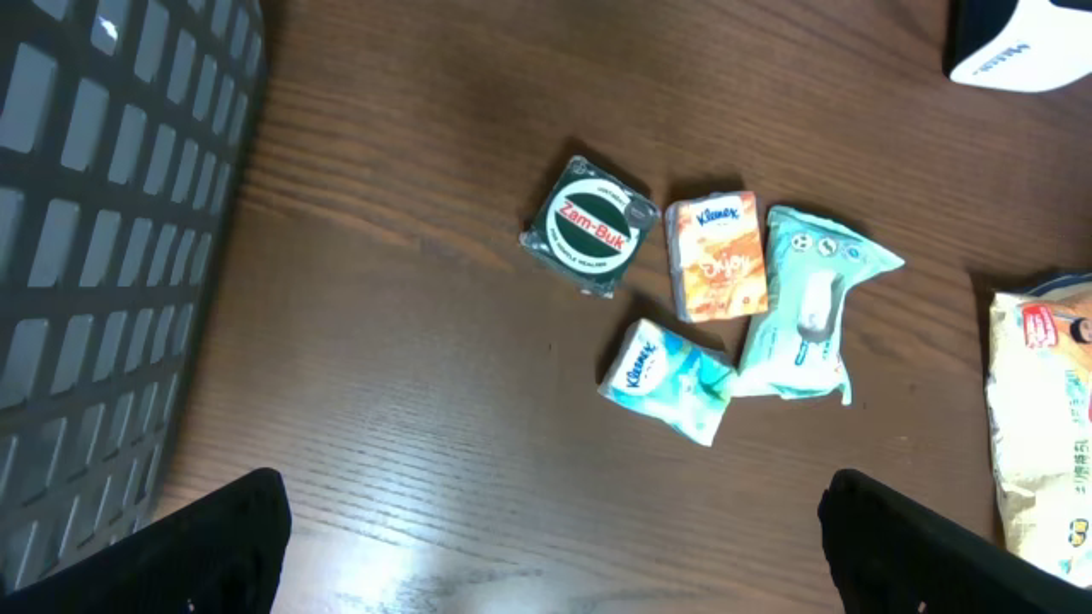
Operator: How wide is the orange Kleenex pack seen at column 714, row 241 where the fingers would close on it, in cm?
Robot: 5.4 cm.
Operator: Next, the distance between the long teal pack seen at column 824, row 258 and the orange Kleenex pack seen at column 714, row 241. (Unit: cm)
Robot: 7.1 cm.
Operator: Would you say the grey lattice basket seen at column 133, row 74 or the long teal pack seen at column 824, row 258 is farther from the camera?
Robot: The long teal pack.
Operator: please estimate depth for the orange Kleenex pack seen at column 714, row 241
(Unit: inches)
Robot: 12.9 in.
